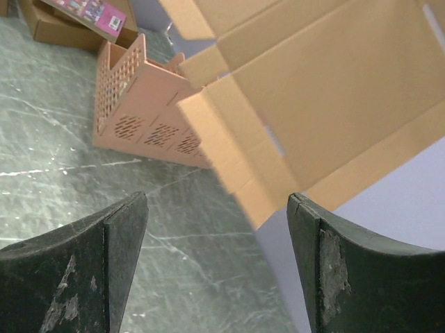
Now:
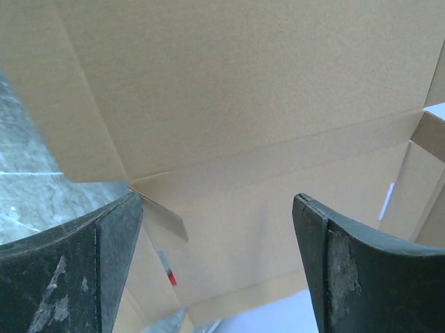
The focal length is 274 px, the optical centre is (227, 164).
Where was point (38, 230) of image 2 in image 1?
hidden
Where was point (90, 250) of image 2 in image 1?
on the gripper
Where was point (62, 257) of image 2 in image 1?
on the gripper
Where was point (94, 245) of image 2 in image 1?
on the gripper
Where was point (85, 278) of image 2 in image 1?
on the gripper
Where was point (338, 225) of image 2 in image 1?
on the gripper
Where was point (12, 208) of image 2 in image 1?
hidden
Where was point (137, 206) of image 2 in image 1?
on the gripper
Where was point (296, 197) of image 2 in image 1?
on the gripper
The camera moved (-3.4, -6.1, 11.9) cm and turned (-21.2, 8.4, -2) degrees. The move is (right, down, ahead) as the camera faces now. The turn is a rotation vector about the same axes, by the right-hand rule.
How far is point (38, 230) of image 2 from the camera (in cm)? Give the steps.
Same point in image 1: hidden, so can't triangulate
Depth ~ 38.8 cm
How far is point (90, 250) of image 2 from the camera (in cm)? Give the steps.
Same point in image 1: it moves with the camera, so can't triangulate
Depth ~ 9.4 cm
